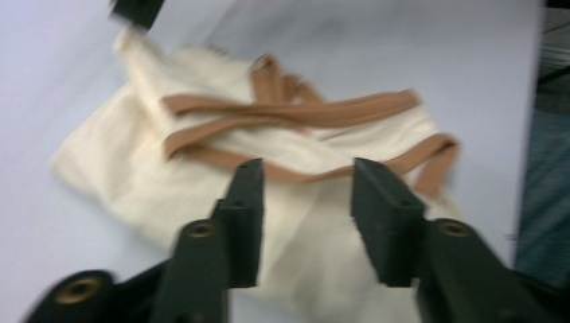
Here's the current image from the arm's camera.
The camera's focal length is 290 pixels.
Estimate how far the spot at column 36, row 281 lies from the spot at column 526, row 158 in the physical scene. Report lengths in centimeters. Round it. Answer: 34 cm
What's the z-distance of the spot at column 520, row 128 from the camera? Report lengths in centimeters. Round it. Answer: 17 cm
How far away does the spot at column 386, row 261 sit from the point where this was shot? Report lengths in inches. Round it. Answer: 3 in
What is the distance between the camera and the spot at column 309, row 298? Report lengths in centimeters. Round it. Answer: 14 cm
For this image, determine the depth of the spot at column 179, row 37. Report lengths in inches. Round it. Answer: 10 in
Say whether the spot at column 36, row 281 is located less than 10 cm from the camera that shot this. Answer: No
